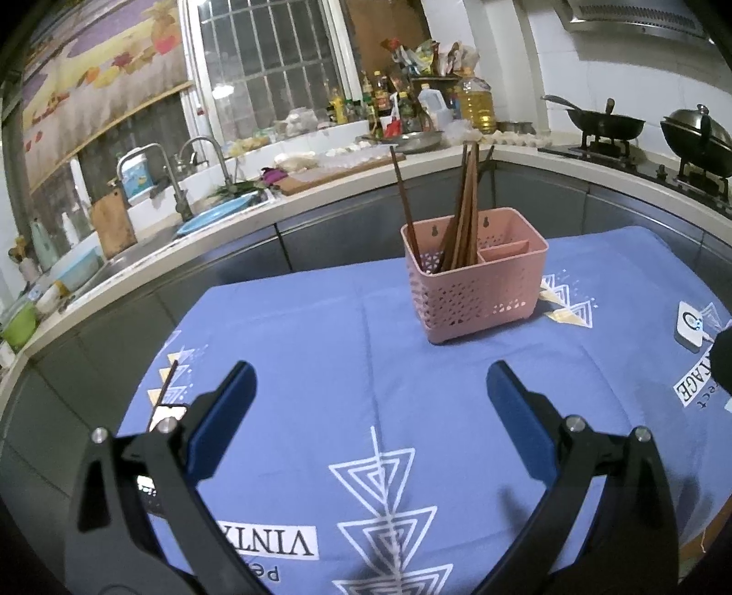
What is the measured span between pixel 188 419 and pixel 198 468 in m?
0.016

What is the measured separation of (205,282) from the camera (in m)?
0.653

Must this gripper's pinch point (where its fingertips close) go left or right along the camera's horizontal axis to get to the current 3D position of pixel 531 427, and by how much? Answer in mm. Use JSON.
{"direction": "right", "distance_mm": 49}

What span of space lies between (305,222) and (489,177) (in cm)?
66.3

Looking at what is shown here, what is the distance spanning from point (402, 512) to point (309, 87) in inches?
63.06

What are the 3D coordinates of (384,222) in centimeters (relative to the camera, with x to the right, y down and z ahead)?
(4.1, -19.4, 79.5)

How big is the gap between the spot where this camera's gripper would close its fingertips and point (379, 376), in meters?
0.195

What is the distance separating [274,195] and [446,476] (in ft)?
2.575

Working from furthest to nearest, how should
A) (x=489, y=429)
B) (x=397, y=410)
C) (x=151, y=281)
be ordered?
(x=151, y=281), (x=397, y=410), (x=489, y=429)

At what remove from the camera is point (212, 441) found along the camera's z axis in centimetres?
6.8

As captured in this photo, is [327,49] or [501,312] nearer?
[501,312]

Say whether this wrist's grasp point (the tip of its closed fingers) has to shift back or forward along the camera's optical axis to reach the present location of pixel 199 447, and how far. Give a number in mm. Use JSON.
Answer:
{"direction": "back", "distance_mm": 70}

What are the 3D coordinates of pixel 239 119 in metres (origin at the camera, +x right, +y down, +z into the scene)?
(-0.625, -0.808, 1.058)

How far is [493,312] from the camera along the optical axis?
32.1 centimetres

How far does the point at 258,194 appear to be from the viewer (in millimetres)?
855

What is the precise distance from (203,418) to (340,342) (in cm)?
30.7

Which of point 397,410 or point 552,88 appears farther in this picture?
point 552,88

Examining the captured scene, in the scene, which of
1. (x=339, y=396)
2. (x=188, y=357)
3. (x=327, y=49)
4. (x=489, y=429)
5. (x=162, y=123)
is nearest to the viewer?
(x=489, y=429)

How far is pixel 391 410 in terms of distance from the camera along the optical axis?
27.4 centimetres

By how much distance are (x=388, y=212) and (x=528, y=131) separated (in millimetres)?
830

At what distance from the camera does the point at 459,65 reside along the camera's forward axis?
37.28 inches

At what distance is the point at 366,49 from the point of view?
1008 millimetres

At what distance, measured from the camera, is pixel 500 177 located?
86.4 centimetres

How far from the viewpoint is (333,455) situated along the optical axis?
24.3 centimetres

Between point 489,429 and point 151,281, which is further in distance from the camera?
point 151,281

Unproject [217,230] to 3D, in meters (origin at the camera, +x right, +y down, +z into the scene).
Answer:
(-0.376, -0.145, 0.611)

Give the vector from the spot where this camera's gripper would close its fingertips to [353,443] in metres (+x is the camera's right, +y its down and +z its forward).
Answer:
(-0.017, 0.117, 0.120)
